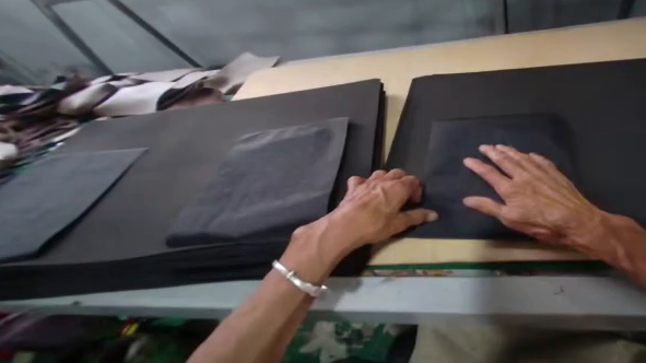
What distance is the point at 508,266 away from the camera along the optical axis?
1.061 ft

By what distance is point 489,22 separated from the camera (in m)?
1.246

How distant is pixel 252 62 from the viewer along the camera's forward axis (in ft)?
2.955

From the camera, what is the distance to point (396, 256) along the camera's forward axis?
385 millimetres

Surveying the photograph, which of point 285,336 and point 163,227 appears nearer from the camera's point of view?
point 285,336

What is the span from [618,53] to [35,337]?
4.980 ft

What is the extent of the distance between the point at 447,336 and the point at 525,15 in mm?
1584

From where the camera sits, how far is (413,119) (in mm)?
531

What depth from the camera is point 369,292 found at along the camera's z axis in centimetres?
36.0

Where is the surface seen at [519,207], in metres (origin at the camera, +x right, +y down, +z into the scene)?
(0.180, 0.035, 0.298)

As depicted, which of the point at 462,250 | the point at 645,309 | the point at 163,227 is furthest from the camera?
the point at 163,227

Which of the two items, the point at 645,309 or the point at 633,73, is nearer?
the point at 645,309

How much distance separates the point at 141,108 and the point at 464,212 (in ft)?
2.587

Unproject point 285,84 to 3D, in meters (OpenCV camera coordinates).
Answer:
(-0.074, -0.272, 0.755)

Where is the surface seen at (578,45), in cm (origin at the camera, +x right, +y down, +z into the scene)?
(42.8, -30.5, 47.6)

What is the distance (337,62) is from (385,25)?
3.373ft

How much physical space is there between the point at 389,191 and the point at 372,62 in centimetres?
50.9

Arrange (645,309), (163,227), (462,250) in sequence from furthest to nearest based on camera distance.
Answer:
1. (163,227)
2. (462,250)
3. (645,309)

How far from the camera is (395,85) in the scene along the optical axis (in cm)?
62.4

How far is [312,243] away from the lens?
0.308 metres

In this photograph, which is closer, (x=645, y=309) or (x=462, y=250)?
(x=645, y=309)

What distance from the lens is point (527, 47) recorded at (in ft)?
1.752

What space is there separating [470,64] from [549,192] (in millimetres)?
413
